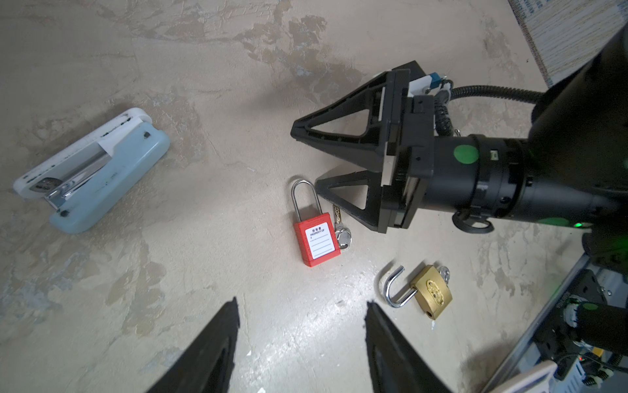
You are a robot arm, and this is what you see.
1. To move the view from the brass padlock at <432, 292> over to the red padlock at <316, 243>, should the camera pan right or left?
left
2. Going sideways from the right border of the picture to the red padlock at <316, 243>, would the path cross the brass padlock at <432, 292>'s horizontal position?
yes
